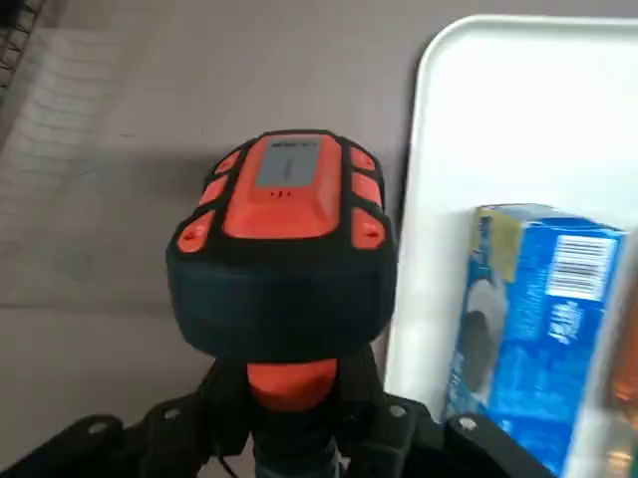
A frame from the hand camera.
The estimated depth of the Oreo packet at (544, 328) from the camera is 21 centimetres.
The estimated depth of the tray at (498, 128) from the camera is 24 centimetres.
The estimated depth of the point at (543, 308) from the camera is 21 centimetres.
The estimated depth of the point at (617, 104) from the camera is 23 centimetres.
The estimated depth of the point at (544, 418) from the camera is 22 centimetres.
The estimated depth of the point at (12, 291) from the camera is 30 centimetres.
